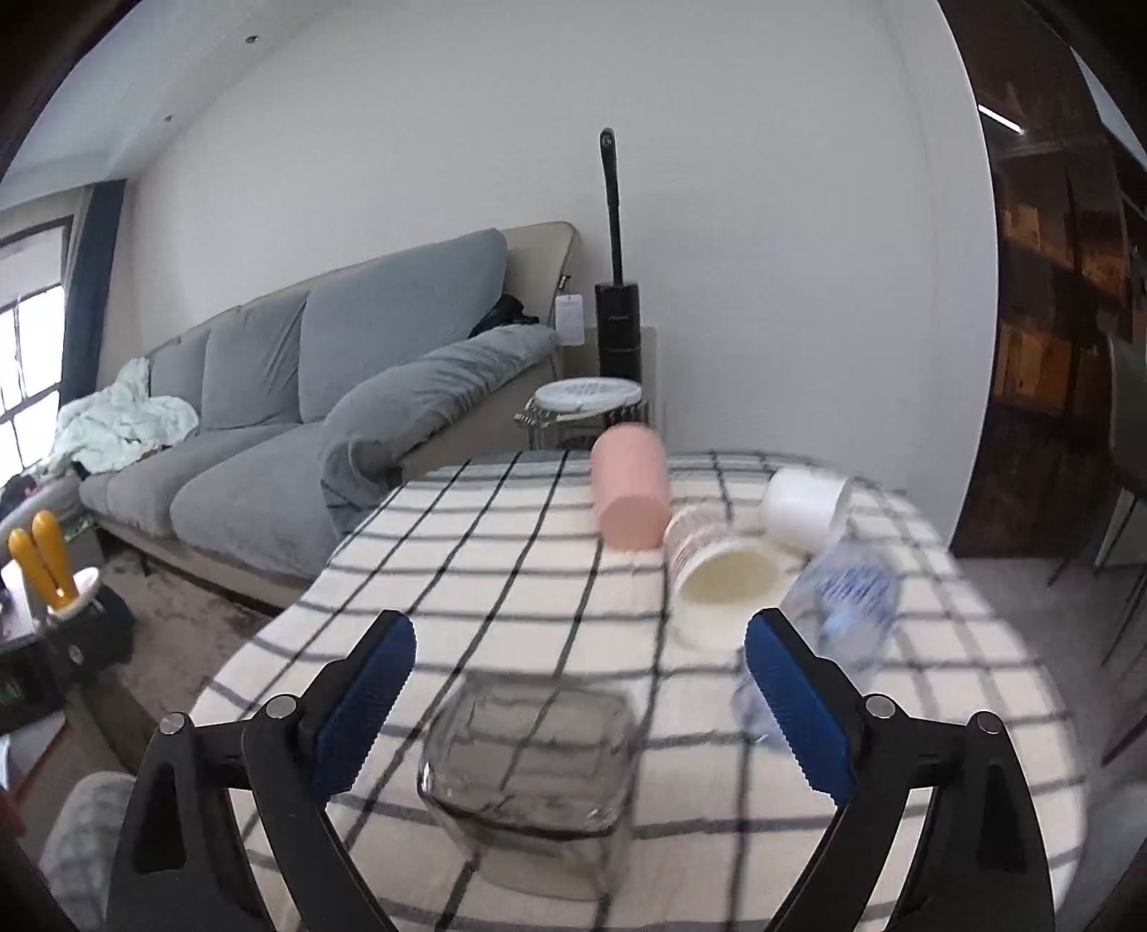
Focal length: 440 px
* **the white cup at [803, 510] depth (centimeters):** 30.2
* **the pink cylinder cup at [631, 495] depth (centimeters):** 32.8
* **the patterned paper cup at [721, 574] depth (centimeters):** 23.8
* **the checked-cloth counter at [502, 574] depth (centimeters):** 33.7
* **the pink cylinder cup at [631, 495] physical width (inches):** 2.5
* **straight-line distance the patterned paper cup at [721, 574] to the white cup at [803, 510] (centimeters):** 11.4
